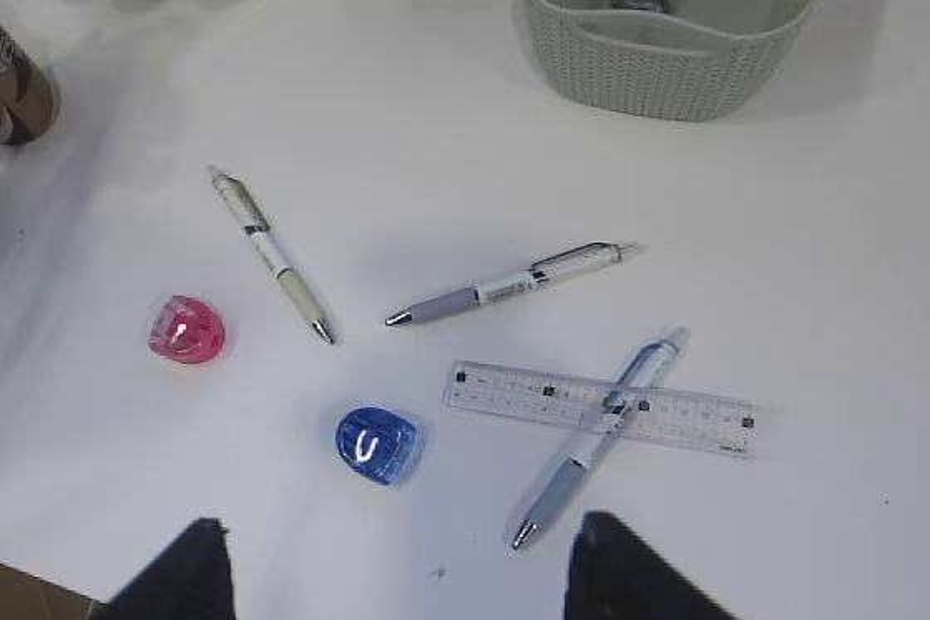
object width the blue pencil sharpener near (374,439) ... 4.4 centimetres
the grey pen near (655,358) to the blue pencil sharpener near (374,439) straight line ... 15.6 centimetres
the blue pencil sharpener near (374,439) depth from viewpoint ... 43.4 centimetres
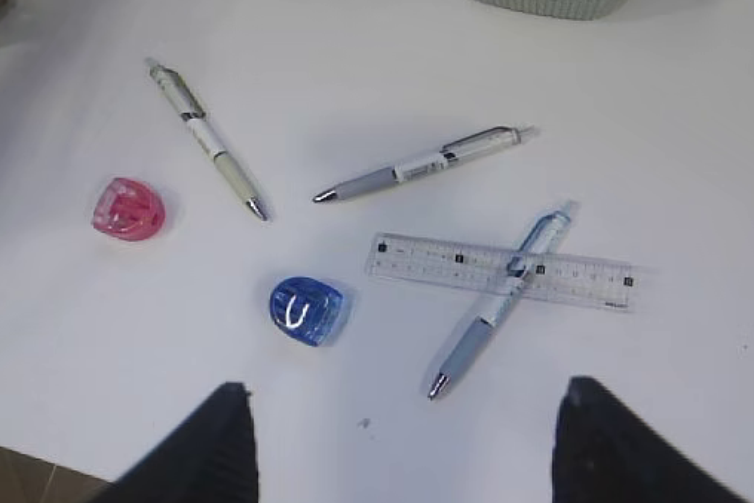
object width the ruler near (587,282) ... 2.9 centimetres
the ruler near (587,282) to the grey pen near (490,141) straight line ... 10.8 centimetres
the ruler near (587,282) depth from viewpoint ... 43.4 centimetres
